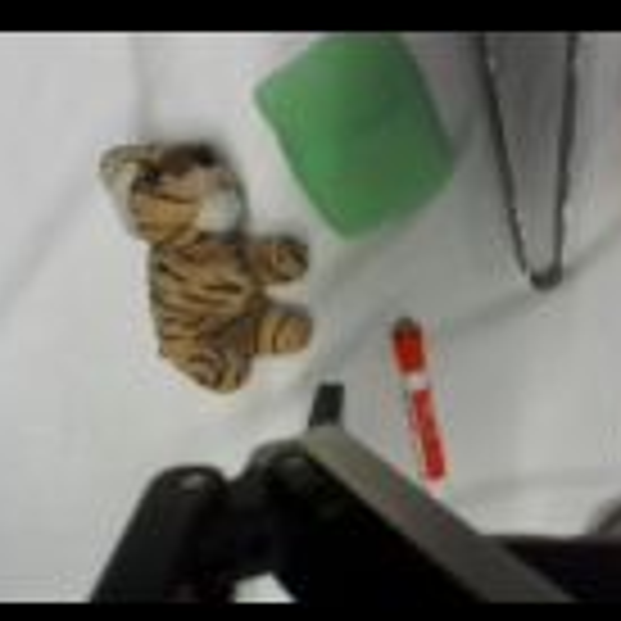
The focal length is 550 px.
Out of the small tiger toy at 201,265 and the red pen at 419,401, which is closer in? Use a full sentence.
In the depth comparison of the small tiger toy at 201,265 and the red pen at 419,401, the closer one is the small tiger toy.

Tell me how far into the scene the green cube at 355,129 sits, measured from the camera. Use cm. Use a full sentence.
The green cube at 355,129 sits 30.9 cm from the camera.

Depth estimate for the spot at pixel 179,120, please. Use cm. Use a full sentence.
Along the camera's viewing axis, the spot at pixel 179,120 is 33.3 cm out.

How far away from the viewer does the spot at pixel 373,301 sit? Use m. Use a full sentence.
In this image, the depth of the spot at pixel 373,301 is roughly 0.346 m.

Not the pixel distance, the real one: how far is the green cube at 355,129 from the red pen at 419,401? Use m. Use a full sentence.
A string stretched from the green cube at 355,129 to the red pen at 419,401 would measure 0.172 m.

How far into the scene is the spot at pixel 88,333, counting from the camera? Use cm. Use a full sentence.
Measured from the camera, the spot at pixel 88,333 is 37.9 cm away.

